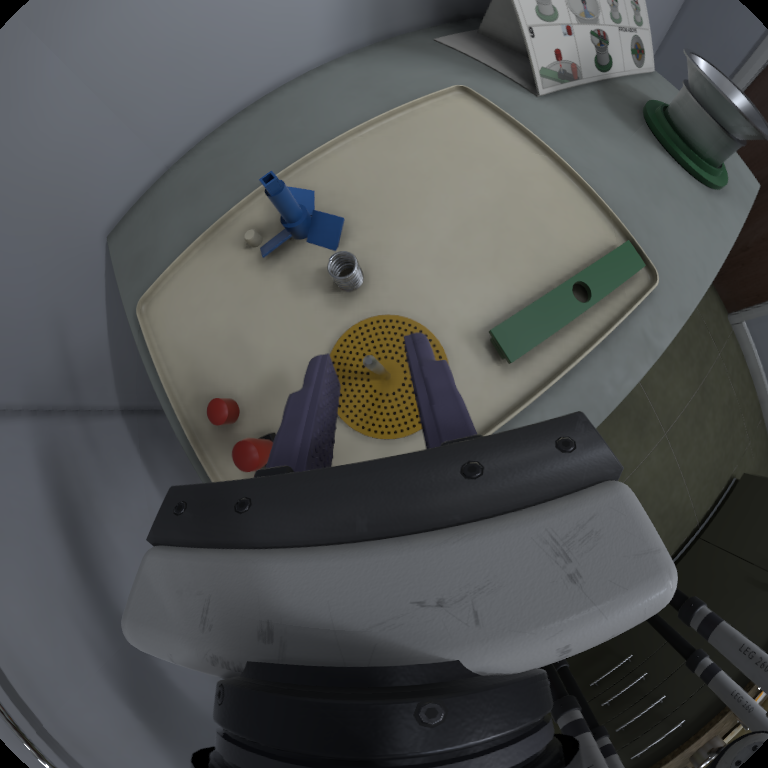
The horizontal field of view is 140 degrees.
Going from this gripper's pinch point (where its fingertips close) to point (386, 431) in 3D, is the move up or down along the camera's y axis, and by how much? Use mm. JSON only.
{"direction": "down", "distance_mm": 45}

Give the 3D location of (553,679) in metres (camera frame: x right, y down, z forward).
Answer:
(0.356, 0.620, 0.382)

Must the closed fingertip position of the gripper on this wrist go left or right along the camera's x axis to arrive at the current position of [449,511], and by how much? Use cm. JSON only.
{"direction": "right", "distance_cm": 1.8}

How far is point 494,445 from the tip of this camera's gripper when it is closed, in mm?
98

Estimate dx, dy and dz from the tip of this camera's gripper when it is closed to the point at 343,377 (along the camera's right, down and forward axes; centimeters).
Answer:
(-2.4, 0.6, 8.1)

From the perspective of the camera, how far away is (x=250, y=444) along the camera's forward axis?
19.5cm

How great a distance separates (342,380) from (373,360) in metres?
0.093

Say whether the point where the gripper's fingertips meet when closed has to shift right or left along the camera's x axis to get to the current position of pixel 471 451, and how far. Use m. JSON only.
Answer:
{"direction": "right", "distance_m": 0.025}

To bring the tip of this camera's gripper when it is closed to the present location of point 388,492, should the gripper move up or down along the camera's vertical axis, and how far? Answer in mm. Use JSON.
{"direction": "down", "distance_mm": 32}

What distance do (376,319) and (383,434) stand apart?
0.085 meters

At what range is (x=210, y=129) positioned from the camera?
0.278 m

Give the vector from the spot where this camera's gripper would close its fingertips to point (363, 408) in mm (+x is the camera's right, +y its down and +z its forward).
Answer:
(-9, 29, 78)

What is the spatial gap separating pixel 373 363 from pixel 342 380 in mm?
93

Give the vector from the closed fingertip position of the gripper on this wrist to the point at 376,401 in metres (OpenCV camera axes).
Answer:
(0.001, 0.024, 0.077)

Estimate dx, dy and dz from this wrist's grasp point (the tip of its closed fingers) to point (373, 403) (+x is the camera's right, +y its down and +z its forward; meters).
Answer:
(-0.001, 0.025, 0.077)

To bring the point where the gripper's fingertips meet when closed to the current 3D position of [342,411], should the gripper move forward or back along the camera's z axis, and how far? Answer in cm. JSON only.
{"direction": "forward", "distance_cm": 7.9}

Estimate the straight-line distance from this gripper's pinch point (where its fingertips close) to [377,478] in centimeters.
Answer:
9.5

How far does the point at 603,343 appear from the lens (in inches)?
8.64

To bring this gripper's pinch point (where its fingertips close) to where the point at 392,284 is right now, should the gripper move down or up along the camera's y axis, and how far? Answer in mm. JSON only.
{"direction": "up", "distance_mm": 66}

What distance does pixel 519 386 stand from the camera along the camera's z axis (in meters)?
0.222
